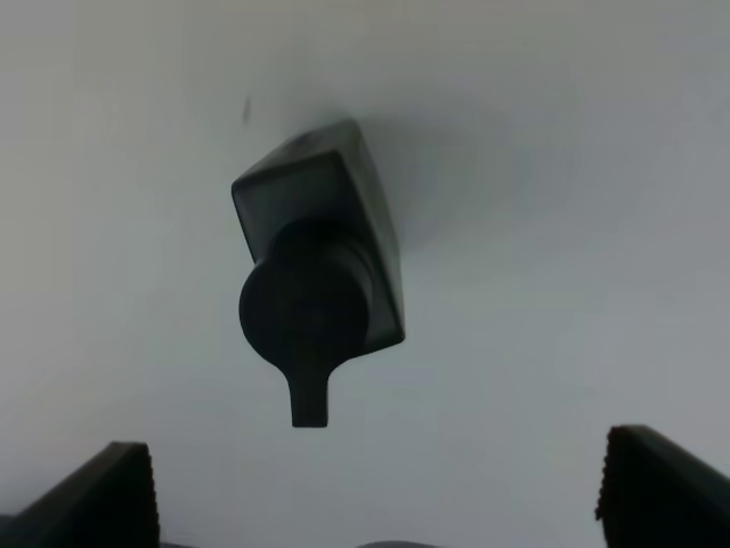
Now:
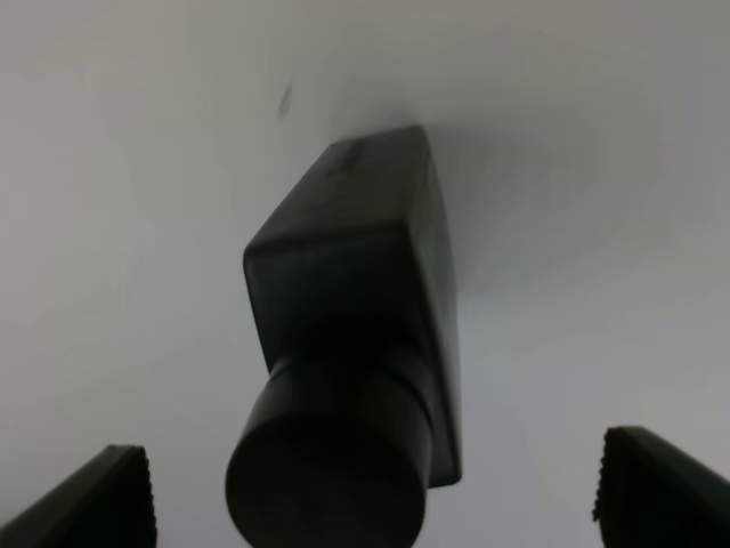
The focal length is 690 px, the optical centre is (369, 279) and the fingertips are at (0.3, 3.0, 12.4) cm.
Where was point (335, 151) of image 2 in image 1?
[289, 140]
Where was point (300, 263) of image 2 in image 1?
[271, 189]
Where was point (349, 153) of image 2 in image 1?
[299, 138]
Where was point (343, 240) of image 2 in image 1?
[299, 168]
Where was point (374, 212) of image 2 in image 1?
[318, 151]
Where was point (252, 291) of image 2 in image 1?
[241, 214]
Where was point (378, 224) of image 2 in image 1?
[321, 155]
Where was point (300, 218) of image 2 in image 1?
[268, 163]
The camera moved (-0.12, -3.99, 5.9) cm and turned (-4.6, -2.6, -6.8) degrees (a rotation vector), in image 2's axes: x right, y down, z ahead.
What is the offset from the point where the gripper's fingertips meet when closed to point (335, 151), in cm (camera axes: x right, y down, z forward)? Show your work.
Match in image 1: (289, 140)
Lens distortion: small
With the camera's turn undone = (289, 140) rotated by (4.6, 2.6, 6.8) degrees = (340, 75)
Disparity in y = 75 − 151 = -76 px
Pixels from centre = 75 − 279 = -204 px
Depth = (focal length × move down − pixels from centre × move ahead) / disparity = (690 × (-3.99) − (-204) × 5.9) / (-76) = (-2753.1 − (-1203.6)) / (-76) = -1549.5 / (-76) = 20.4 cm
Right of the camera = (x − centre x) × depth / focal length = (335 − 369) × 20.4 / 690 = -1.0 cm
Down from the camera = (y − centre y) × depth / focal length = (151 − 279) × 20.4 / 690 = -3.8 cm
From the fingertips = (right, down, depth) − fingertips = (-1.0, -3.8, 20.4) − (0.3, 3.0, 12.4) = (-1.3, -6.8, 8.0) cm
Between the fingers? no
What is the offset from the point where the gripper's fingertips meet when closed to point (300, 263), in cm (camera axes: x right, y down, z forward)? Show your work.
Match in image 1: (271, 189)
Lens distortion: small
With the camera's turn undone = (271, 189) rotated by (4.6, 2.6, 6.8) degrees = (316, 123)
Disparity in y = 123 − 263 = -140 px
Pixels from centre = 123 − 279 = -156 px
Depth = (focal length × move down − pixels from centre × move ahead) / disparity = (690 × (-3.99) − (-156) × 5.9) / (-140) = (-2753.1 − (-920.4)) / (-140) = -1832.7 / (-140) = 13.1 cm
Right of the camera = (x − centre x) × depth / focal length = (300 − 369) × 13.1 / 690 = -1.3 cm
Down from the camera = (y − centre y) × depth / focal length = (263 − 279) × 13.1 / 690 = -0.3 cm
From the fingertips = (right, down, depth) − fingertips = (-1.3, -0.3, 13.1) − (0.3, 3.0, 12.4) = (-1.6, -3.3, 0.7) cm
Between the fingers? no
